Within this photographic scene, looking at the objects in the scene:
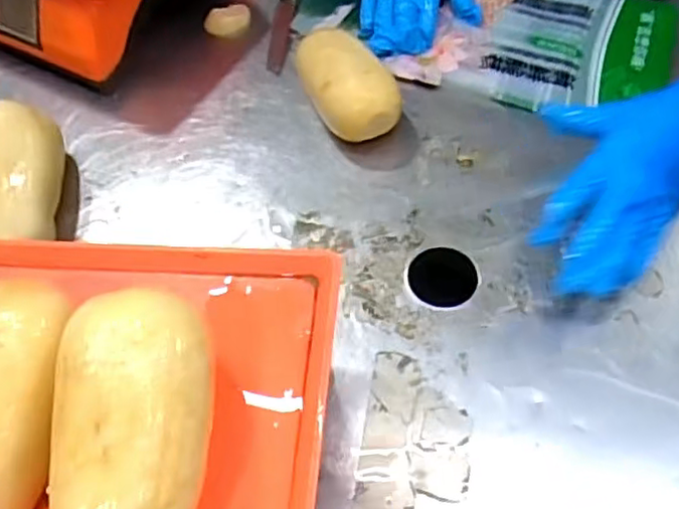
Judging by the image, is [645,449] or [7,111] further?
[7,111]

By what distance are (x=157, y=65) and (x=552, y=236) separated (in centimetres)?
48.3

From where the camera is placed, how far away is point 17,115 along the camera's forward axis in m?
0.62

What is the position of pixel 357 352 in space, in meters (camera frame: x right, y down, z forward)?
(0.015, 0.078, 0.530)

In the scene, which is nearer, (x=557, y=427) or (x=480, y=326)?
(x=557, y=427)

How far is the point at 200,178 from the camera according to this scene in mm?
654

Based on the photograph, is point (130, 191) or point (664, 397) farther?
point (130, 191)

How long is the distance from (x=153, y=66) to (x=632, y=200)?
52.9cm

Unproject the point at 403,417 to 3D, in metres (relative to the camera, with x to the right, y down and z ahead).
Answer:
(0.049, 0.124, 0.501)

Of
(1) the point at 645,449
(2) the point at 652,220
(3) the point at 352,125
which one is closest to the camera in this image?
(1) the point at 645,449

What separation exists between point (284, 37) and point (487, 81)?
0.762 feet

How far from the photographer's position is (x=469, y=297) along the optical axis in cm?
55.3

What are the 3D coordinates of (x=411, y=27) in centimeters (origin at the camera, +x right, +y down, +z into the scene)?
(7.7, -24.1, 70.4)

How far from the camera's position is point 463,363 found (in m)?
0.52

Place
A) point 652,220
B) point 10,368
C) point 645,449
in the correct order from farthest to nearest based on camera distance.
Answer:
point 652,220, point 645,449, point 10,368

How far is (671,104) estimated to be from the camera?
525mm

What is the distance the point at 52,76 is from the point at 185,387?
0.55m

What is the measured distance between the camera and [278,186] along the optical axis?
631 mm

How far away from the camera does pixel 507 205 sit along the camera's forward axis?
598mm

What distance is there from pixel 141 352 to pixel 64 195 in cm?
36.9

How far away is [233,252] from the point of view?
0.45m

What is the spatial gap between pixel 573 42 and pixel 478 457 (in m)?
0.46

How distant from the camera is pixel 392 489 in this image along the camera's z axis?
18.60 inches
